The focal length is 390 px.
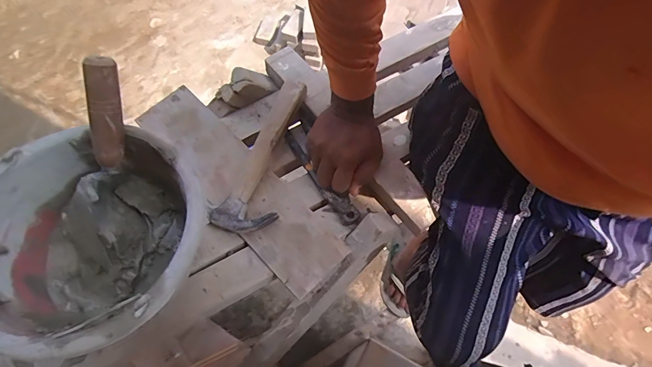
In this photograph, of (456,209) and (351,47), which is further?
(456,209)

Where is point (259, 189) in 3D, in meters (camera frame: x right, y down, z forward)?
(-0.101, 0.009, 0.582)

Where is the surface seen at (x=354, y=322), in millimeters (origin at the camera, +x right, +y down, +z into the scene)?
(145, 700, 1942)

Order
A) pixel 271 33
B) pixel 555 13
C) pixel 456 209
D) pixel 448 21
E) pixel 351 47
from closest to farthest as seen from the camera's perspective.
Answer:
pixel 555 13 < pixel 351 47 < pixel 456 209 < pixel 448 21 < pixel 271 33

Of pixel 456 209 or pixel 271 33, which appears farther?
pixel 271 33

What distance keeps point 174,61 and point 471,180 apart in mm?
2618

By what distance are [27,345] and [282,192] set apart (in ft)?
1.132

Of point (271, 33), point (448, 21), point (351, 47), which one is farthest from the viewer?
point (271, 33)

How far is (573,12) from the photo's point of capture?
0.186 meters

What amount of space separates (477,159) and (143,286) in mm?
458

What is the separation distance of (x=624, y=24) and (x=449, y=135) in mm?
346

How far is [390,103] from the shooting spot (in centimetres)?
67.5

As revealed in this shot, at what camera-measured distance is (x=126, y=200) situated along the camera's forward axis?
1.630ft

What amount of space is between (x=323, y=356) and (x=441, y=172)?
731 mm

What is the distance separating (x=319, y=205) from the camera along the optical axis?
59.7 centimetres

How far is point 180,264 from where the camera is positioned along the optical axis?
39.2 centimetres

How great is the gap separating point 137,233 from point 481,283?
0.463 meters

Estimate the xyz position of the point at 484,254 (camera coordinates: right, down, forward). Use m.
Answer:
(0.213, 0.096, 0.519)

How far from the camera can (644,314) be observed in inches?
81.19

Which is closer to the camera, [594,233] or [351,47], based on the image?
[351,47]

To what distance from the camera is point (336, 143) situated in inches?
21.31

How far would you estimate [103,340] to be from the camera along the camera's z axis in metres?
0.361

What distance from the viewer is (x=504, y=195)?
50.4 cm
